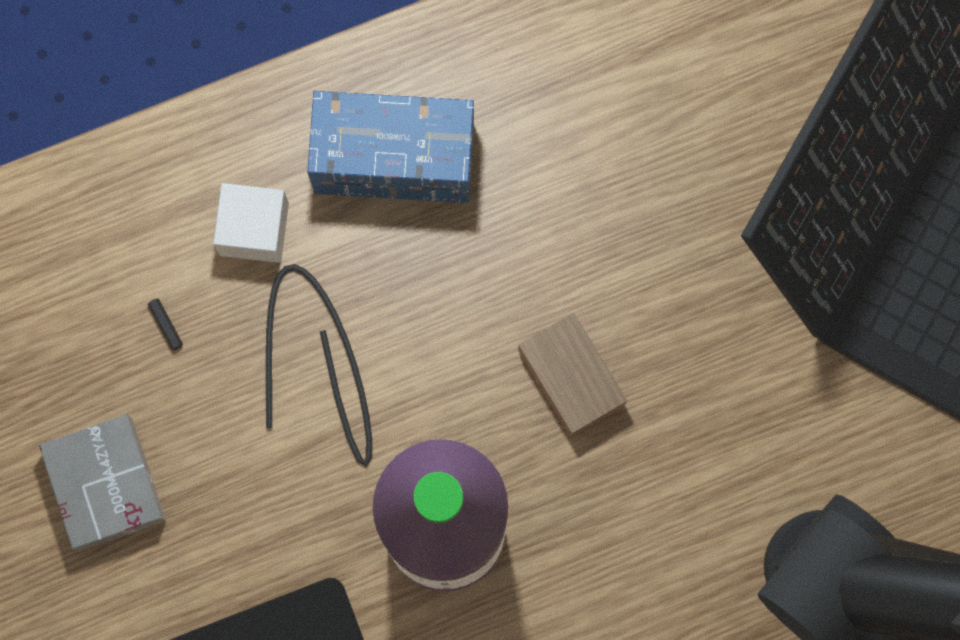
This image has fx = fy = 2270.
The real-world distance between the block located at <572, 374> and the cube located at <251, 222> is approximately 0.26 m.
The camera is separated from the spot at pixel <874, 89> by 1.61 m.
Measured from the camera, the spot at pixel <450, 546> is 1.43 m away.
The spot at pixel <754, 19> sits 1.76 m from the camera.
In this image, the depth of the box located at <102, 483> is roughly 1.67 m.
